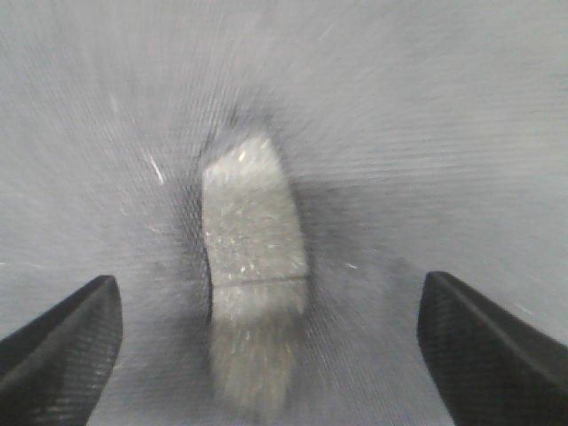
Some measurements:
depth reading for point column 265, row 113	164 millimeters.
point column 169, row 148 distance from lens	164 millimeters.
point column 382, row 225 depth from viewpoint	176 millimeters.
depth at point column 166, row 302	176 millimeters.
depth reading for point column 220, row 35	158 millimeters.
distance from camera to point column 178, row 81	160 millimeters.
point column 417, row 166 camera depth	172 millimeters.
